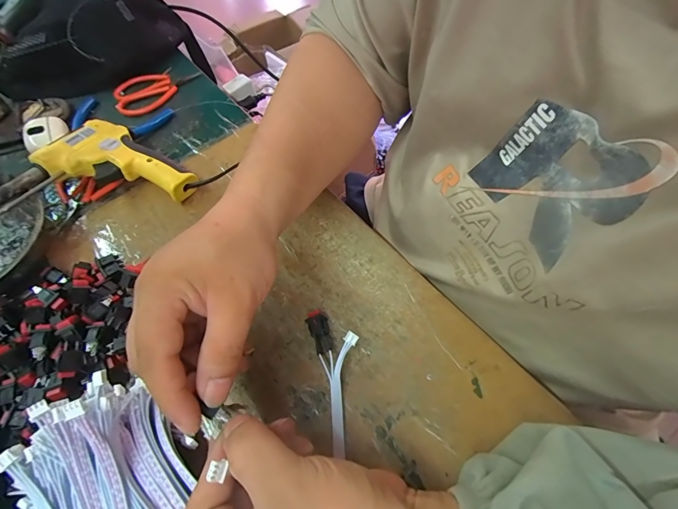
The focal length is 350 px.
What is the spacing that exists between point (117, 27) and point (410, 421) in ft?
1.960

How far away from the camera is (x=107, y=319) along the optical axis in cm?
27.7

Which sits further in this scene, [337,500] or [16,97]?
[16,97]

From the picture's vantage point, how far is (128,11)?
0.483 metres

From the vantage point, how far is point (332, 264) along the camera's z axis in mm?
316

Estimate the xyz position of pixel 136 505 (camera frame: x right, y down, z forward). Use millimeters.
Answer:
(-116, 143, 202)

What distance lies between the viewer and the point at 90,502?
7.88 inches

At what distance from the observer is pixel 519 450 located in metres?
0.201

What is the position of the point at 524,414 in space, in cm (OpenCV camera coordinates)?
(12.6, 10.8, 23.9)

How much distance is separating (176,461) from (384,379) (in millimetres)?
146

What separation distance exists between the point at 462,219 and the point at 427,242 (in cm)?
3.9

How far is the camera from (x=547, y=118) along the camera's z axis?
20.4 cm

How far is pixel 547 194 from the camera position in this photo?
0.749ft

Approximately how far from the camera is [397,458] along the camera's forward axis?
235 mm

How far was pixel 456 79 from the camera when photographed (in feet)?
0.750

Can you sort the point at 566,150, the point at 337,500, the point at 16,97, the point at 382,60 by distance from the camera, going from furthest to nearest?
the point at 16,97, the point at 382,60, the point at 566,150, the point at 337,500

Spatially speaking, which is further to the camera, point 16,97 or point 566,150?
point 16,97

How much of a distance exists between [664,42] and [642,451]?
0.659ft

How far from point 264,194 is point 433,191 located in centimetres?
14.4

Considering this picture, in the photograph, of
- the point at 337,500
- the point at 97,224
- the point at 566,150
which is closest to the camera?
the point at 337,500

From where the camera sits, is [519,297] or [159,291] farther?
[519,297]

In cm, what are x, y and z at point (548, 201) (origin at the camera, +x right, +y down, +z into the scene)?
(13.5, -3.4, 22.8)

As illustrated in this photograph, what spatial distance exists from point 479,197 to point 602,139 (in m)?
0.090
